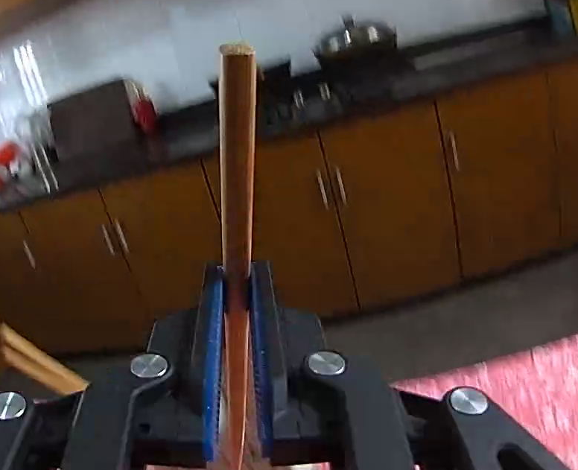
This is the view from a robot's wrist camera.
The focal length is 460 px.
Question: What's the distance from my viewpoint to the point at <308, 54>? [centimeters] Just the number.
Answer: 176.8

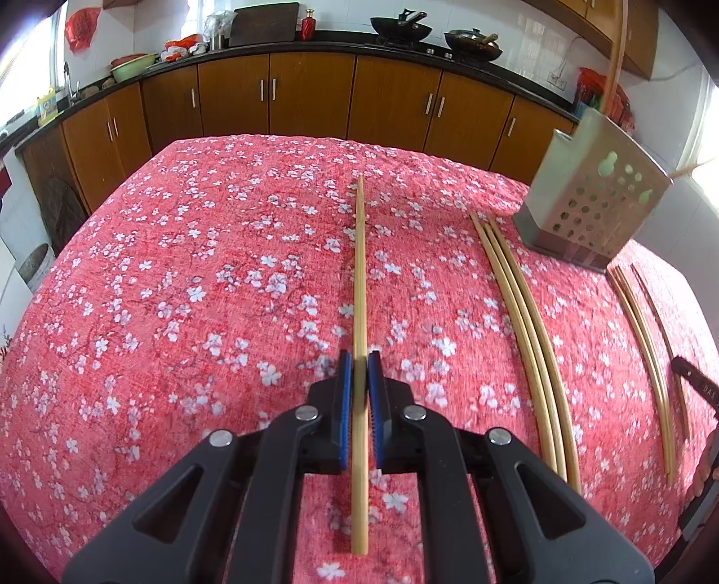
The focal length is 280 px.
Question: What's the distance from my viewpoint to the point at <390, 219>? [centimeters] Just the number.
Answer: 20.5

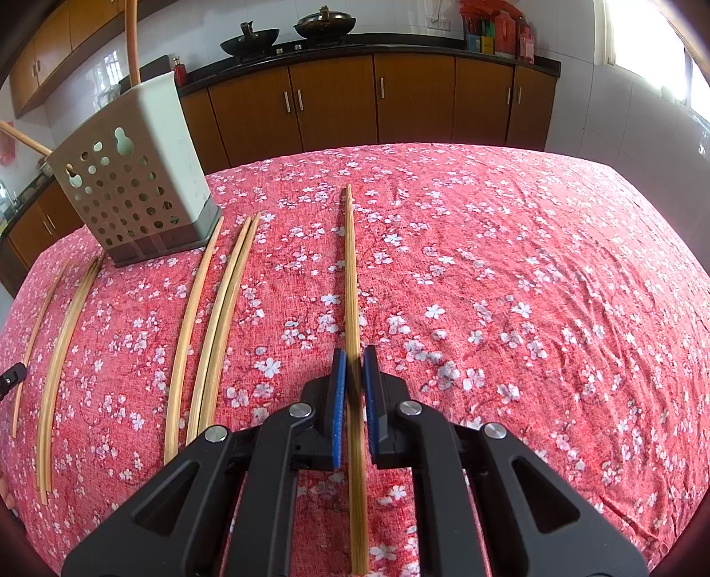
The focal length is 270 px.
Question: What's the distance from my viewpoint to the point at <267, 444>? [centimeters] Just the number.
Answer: 6.0

